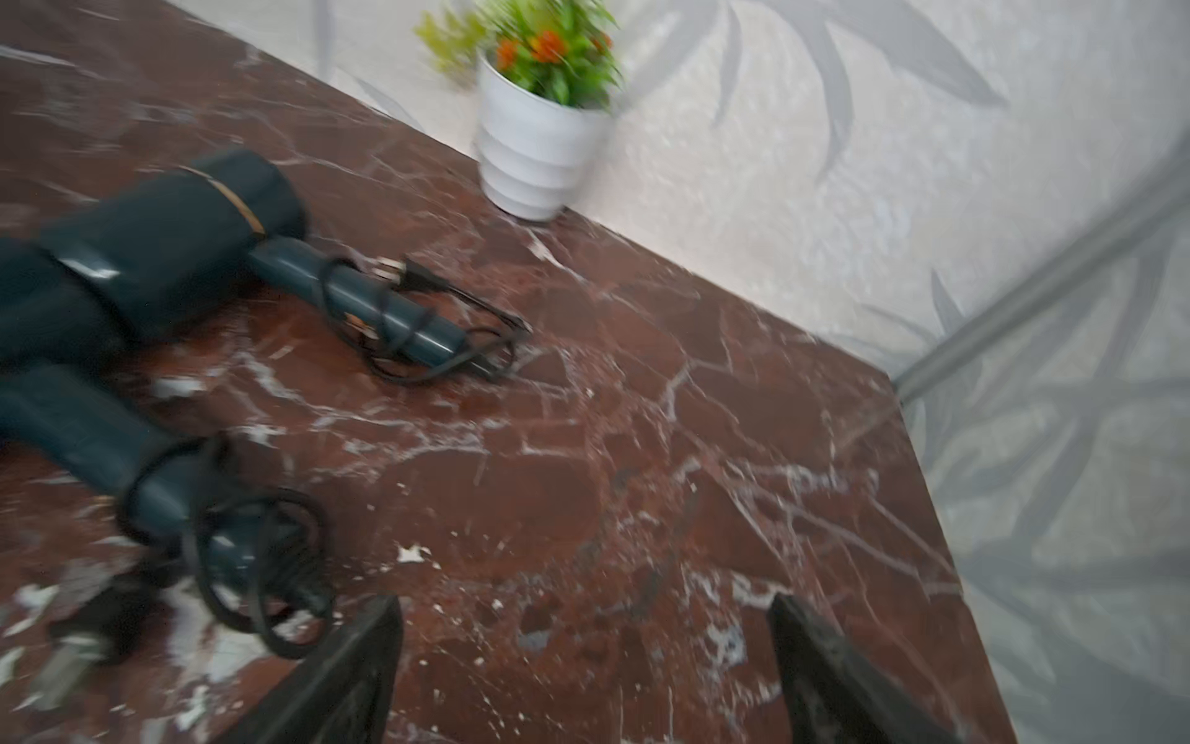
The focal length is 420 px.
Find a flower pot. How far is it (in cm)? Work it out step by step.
Pixel: (543, 137)
Edges: (497, 205), (544, 99)
Size in the image = √((544 − 497)² + (205 − 99)²) = 116 px
Physical size ≈ 11.2 cm
Distance from the camera = focal length × physical size ÷ size in the image = 420 × 11.2 ÷ 116 = 40.6 cm
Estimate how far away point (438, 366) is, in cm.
26.8
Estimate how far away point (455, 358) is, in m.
0.265
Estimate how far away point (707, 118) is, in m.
0.435
